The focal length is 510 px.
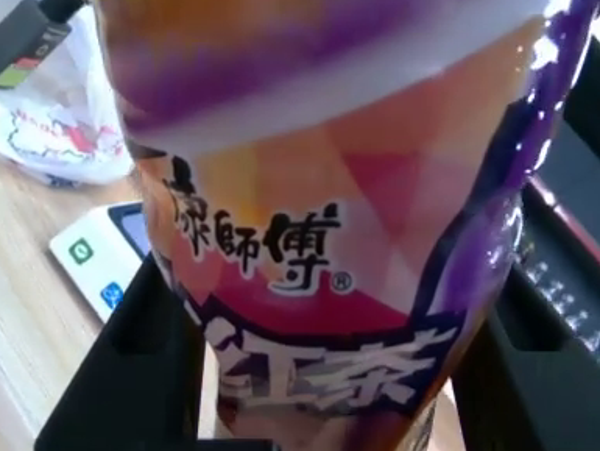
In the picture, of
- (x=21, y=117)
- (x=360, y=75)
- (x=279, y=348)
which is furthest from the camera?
(x=21, y=117)

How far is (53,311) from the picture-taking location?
1.243 ft

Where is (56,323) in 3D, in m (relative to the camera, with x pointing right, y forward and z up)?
(-0.181, 0.372, -0.073)

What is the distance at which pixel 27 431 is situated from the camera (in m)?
0.295

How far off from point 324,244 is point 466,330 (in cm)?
3.0

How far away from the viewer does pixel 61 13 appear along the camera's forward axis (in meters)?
0.520

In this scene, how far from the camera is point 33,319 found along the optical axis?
357mm

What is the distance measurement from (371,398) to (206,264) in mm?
35

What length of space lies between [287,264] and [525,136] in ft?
0.110

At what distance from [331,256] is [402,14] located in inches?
1.18

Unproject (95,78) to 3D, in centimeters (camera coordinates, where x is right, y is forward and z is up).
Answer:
(-26.2, 63.8, 18.8)

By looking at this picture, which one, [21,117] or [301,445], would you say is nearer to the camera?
[301,445]

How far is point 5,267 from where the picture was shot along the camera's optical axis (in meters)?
0.367

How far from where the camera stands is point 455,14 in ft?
0.168

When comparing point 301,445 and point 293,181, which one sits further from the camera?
point 301,445

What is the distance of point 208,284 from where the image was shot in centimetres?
7.2

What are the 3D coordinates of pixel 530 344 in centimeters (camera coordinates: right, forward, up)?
(3.8, 8.6, -2.0)

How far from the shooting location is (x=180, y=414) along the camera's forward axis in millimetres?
73

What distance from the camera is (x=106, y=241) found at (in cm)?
41.1

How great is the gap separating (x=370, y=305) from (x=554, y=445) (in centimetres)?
2.9

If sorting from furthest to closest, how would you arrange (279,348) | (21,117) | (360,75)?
1. (21,117)
2. (279,348)
3. (360,75)

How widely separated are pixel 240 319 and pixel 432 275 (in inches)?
1.08
